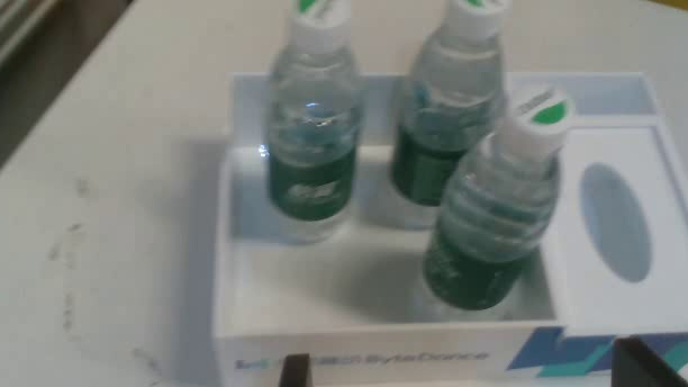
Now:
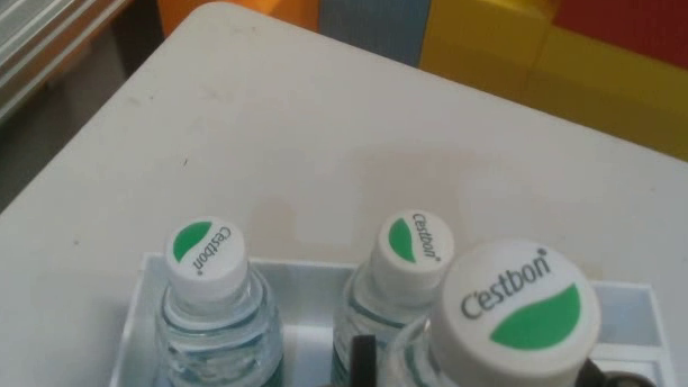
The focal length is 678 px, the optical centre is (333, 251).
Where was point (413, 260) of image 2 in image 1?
[480, 4]
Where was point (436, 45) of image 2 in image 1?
out of view
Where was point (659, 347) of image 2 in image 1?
[655, 114]
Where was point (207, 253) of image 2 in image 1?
[323, 8]
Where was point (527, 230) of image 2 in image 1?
[531, 61]
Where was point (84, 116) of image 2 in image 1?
[91, 29]
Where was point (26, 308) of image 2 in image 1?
[113, 147]
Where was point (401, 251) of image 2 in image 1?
out of view
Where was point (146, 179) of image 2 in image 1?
[194, 40]
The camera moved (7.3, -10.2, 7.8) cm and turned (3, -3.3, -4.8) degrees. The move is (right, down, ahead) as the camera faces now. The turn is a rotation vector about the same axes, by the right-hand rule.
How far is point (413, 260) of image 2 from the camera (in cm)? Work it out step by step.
Match in image 1: (480, 4)
Lens distortion: small
With the camera's turn undone = (480, 4) rotated by (-3, 3.3, 4.8) degrees = (537, 55)
Shift in y = 55 - 260 = -205 px
Pixels from centre = 55 - 251 = -196 px
Depth = (focal length · move down - pixels from centre · move ahead) / shift = (678 · (-10.2) - (-196) · 7.8) / (-205) = (-6915.6 - (-1528.8)) / (-205) = -5386.8 / (-205) = 26.3 cm
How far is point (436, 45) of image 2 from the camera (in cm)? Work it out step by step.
Match in image 1: out of view, so can't triangulate
Estimated depth ≈ 87.4 cm
